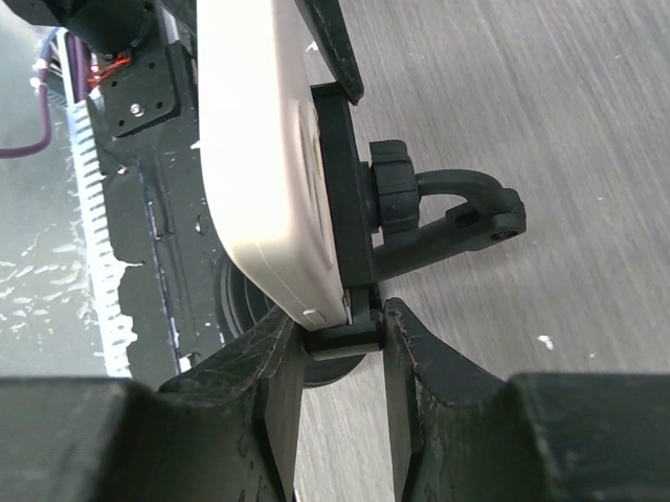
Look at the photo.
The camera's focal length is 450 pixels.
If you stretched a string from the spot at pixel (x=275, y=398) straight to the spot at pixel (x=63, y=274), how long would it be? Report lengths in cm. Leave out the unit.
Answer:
39.5
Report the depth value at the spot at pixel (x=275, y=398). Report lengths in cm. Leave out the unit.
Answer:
8.1
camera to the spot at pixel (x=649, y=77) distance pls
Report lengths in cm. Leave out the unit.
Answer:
28.2
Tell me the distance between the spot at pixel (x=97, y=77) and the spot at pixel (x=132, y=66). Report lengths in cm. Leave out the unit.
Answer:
3.6
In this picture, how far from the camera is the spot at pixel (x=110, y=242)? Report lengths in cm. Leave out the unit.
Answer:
39.3
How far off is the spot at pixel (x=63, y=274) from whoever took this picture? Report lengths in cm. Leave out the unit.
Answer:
40.4
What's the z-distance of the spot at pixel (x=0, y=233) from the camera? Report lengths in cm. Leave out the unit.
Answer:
43.5
